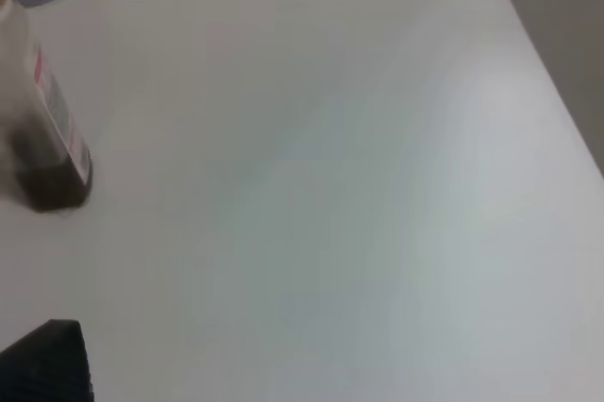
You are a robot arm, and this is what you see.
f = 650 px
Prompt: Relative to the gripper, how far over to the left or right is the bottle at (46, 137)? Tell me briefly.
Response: Roughly 0.189 m to the left.

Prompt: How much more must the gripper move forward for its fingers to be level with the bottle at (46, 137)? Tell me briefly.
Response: Something like 0.301 m.

